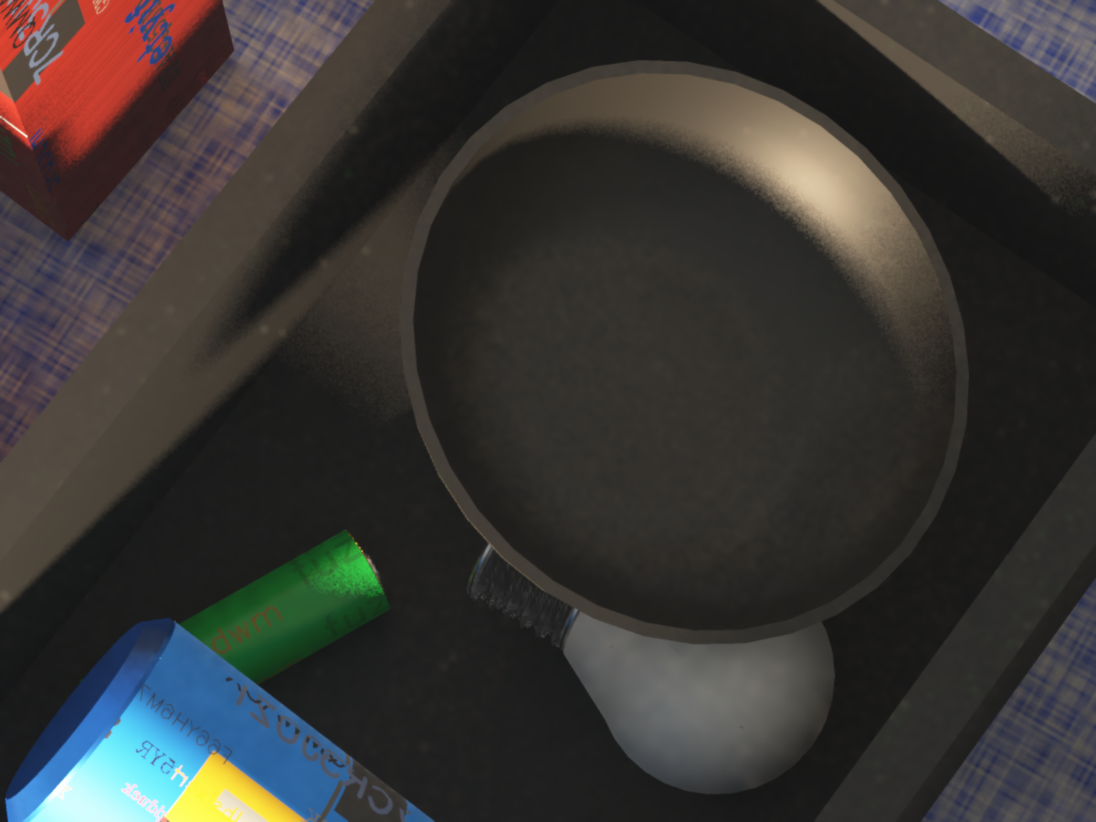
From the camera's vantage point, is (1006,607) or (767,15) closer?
(1006,607)

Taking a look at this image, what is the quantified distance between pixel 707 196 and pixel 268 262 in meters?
0.10

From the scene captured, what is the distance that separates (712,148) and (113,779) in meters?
0.21

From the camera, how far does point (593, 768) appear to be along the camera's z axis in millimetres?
885

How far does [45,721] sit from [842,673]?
183 millimetres

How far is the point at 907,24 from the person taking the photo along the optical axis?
86.2 centimetres

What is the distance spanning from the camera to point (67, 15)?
33.03 inches

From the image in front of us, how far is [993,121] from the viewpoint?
86.2 cm

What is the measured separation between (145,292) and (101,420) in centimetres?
3.0

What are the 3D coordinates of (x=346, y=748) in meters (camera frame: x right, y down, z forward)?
(-0.046, 0.077, 0.887)

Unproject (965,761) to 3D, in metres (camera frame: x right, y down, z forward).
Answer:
(0.096, 0.080, 0.887)

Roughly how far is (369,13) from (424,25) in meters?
0.01

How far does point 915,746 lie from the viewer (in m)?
0.81

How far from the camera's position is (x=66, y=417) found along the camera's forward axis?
83.7cm

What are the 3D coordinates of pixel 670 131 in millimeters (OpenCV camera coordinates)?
(27, -62, 863)

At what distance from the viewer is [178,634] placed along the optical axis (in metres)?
0.78

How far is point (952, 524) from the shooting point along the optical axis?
0.90 m

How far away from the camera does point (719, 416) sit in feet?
2.84

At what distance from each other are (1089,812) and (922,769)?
87 mm
